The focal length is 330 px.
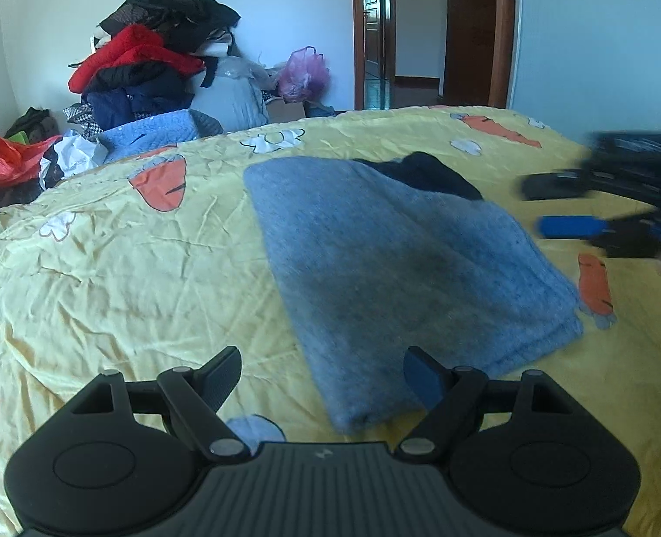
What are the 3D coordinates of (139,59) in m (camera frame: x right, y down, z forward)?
(-0.860, -0.958, 1.061)

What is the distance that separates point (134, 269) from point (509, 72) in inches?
57.84

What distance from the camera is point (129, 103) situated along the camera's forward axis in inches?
44.58

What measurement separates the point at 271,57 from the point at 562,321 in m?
2.256

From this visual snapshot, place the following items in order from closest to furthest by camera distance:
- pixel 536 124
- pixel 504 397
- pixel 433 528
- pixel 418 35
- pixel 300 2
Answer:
1. pixel 433 528
2. pixel 504 397
3. pixel 536 124
4. pixel 300 2
5. pixel 418 35

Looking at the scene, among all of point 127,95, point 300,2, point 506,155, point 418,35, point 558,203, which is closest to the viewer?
point 558,203

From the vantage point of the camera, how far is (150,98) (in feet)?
3.874

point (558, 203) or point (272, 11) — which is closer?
point (558, 203)

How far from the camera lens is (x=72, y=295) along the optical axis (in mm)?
247

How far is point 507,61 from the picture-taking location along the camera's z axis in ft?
3.289

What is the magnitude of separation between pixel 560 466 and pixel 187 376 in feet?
0.347

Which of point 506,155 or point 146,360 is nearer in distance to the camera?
point 146,360

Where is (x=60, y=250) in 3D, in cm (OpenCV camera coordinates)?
(-32.8, -2.3, 29.4)

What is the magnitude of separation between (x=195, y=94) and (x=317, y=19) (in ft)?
3.298

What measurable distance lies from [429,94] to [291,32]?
2.075 metres

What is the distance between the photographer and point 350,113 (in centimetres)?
58.4

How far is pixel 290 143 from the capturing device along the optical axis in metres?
0.469

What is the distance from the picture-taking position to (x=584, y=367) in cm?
17.8

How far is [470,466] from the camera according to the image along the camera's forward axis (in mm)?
51

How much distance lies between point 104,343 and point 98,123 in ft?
4.726

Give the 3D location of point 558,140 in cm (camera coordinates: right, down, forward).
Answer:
(47.6, -26.7, 51.7)

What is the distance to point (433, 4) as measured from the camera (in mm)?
2805

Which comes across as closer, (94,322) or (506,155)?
(94,322)
